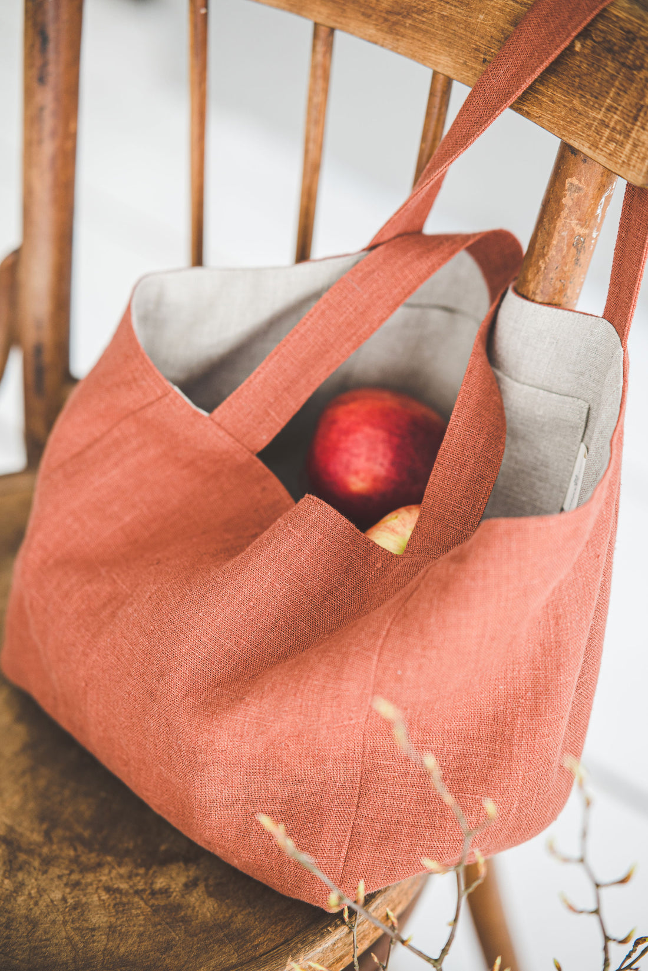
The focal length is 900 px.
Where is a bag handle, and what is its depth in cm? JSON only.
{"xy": [351, 326], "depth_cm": 47.9}
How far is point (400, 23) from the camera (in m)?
0.459
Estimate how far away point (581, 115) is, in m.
0.407
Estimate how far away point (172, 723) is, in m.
0.435
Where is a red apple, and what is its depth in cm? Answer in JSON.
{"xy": [373, 452], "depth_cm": 50.7}
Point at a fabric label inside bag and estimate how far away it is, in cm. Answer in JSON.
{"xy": [575, 479], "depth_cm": 45.5}
